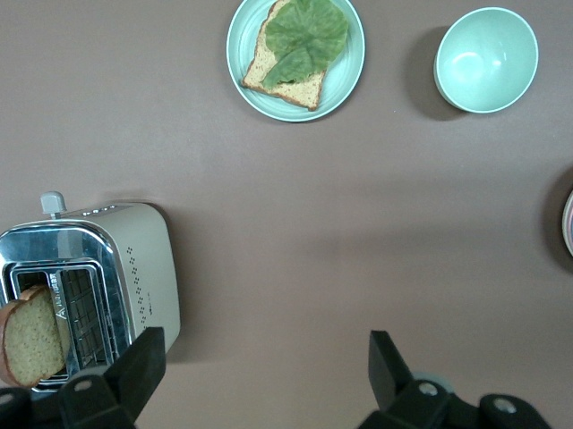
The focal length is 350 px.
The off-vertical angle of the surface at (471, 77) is 86 degrees.
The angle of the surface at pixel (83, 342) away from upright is 29 degrees.
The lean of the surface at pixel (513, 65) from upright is 36 degrees.
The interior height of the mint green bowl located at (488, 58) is 0.04 meters.
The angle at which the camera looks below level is 81 degrees.
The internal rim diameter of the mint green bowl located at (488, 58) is 0.13 meters.
